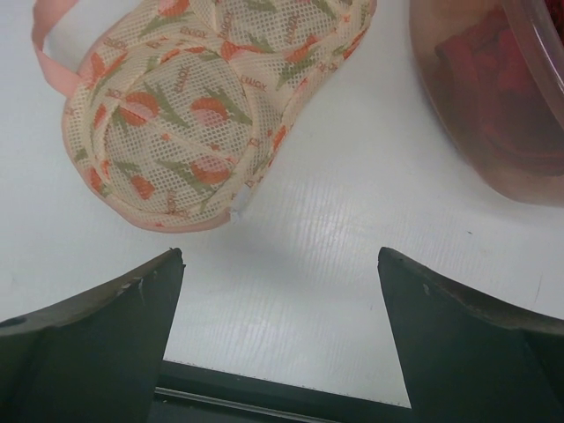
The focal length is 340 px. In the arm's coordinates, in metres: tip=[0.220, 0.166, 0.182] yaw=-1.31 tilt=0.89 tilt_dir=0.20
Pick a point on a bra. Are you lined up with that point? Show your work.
Bra: pixel (187, 97)
Going straight down, the gripper lands at: (270, 235)
Error right in the picture ≈ -0.064 m
Error up in the picture ≈ 0.107 m
Picture right, in the arm's axes = (cos(yaw), sin(yaw)) = (cos(-1.31), sin(-1.31)) = (0.258, -0.966)
Picture up, in the arm's axes = (-sin(yaw), cos(yaw)) = (0.966, 0.258)
Move = error right × picture right + error up × picture up = -0.064 × (0.258, -0.966) + 0.107 × (0.966, 0.258) = (0.087, 0.089) m
New position = tip + move = (0.220, 0.166) + (0.087, 0.089) = (0.307, 0.255) m
Length of the move = √(0.087² + 0.089²) = 0.124 m
Lined up (within 0.02 m)? 0.124 ≥ 0.02, so no
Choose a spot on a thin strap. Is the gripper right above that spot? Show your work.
Thin strap: pixel (62, 78)
Going straight down, the gripper lands at: (270, 235)
Error right in the picture ≈ -0.170 m
Error up in the picture ≈ 0.130 m
Picture right, in the arm's axes = (cos(yaw), sin(yaw)) = (cos(-1.31), sin(-1.31)) = (0.258, -0.966)
Picture up, in the arm's axes = (-sin(yaw), cos(yaw)) = (0.966, 0.258)
Move = error right × picture right + error up × picture up = -0.170 × (0.258, -0.966) + 0.130 × (0.966, 0.258) = (0.082, 0.198) m
New position = tip + move = (0.220, 0.166) + (0.082, 0.198) = (0.302, 0.364) m
Length of the move = √(0.082² + 0.198²) = 0.214 m
Lined up (within 0.02 m)? 0.214 ≥ 0.02, so no
